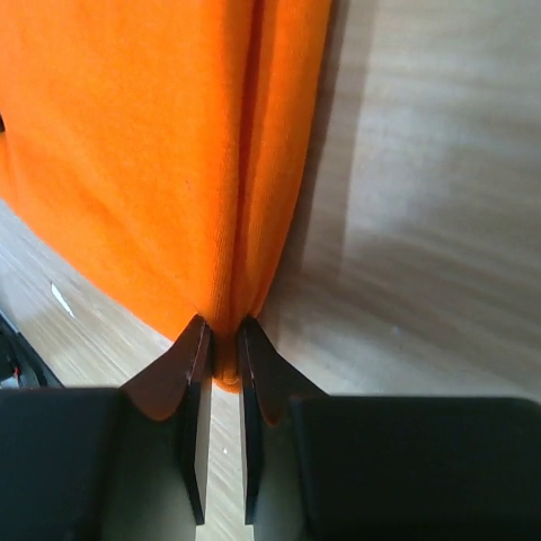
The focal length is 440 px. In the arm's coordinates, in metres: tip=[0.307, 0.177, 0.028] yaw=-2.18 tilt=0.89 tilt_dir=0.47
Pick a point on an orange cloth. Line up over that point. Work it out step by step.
Orange cloth: pixel (148, 152)
Where the gripper would land: (225, 323)
Gap right in the picture ≈ -0.046 m
Gap up in the picture ≈ 0.048 m
Picture right, in the arm's axes = (cos(yaw), sin(yaw)) = (cos(-2.18), sin(-2.18)) = (-0.572, -0.820)
Picture up, in the arm's axes = (-sin(yaw), cos(yaw)) = (0.820, -0.572)
Move = gap right × picture right + gap up × picture up = -0.046 × (-0.572, -0.820) + 0.048 × (0.820, -0.572) = (0.066, 0.010) m
Goal = tip + move = (0.307, 0.177) + (0.066, 0.010) = (0.373, 0.187) m
Length of the move = √(0.066² + 0.010²) = 0.067 m
Lined up to begin with (within 0.02 m)? 0.067 ≥ 0.02, so no
